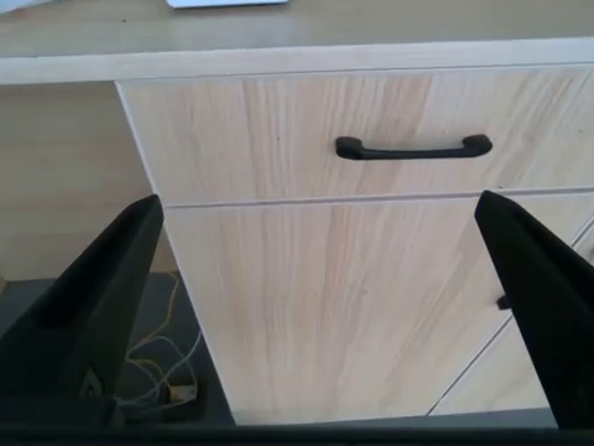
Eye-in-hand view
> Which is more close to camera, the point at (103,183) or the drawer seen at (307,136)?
the drawer seen at (307,136)
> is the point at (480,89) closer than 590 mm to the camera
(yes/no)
yes
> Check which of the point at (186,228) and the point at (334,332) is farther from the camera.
the point at (334,332)
